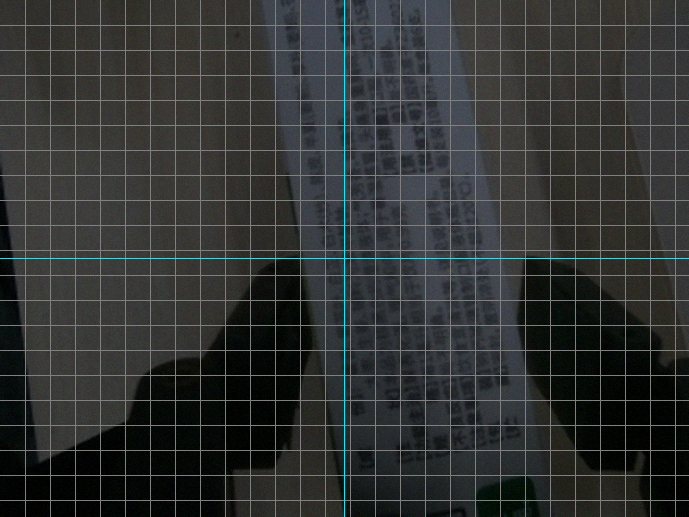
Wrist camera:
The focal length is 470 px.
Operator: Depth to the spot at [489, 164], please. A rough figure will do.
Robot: About 16 centimeters.
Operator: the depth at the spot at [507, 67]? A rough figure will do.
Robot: About 16 centimeters.
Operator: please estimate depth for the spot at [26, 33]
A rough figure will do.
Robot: About 17 centimeters.
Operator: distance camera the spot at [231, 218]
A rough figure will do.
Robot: About 16 centimeters.
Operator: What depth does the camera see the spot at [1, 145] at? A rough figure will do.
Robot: About 17 centimeters.
